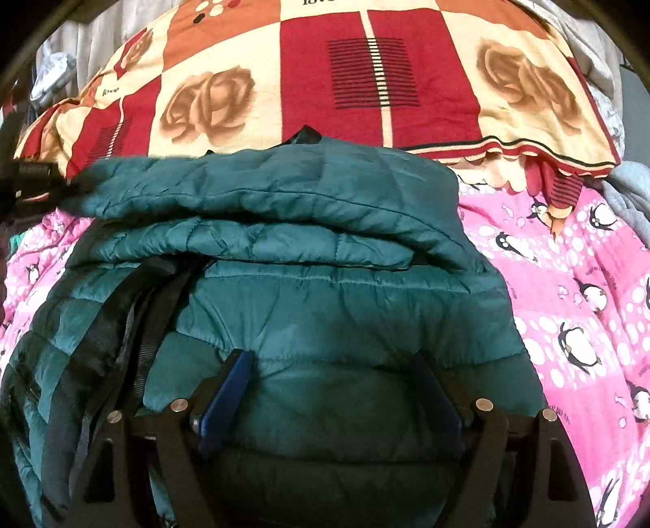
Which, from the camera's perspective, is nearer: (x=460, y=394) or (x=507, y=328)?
(x=460, y=394)

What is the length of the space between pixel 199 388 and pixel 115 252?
173mm

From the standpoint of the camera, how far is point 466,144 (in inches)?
10.05

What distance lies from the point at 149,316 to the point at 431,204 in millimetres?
190

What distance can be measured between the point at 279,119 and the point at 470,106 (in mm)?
270

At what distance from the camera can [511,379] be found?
0.09 m

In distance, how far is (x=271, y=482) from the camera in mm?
63

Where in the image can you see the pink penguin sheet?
[577,284]

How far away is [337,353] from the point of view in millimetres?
108

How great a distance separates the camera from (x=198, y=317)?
121mm

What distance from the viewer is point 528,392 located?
3.26 inches

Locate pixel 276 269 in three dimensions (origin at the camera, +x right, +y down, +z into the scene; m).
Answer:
(-0.031, -0.011, 0.152)

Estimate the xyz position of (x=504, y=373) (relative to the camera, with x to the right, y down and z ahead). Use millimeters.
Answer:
(83, 40, 92)

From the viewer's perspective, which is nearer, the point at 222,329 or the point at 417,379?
the point at 417,379

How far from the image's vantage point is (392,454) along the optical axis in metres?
0.07

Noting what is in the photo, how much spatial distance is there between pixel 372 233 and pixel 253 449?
128mm

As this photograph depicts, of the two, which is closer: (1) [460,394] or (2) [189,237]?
(1) [460,394]

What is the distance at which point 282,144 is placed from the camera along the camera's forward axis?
11.59 inches

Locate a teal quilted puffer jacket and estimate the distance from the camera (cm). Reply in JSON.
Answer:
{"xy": [308, 293], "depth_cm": 13.7}
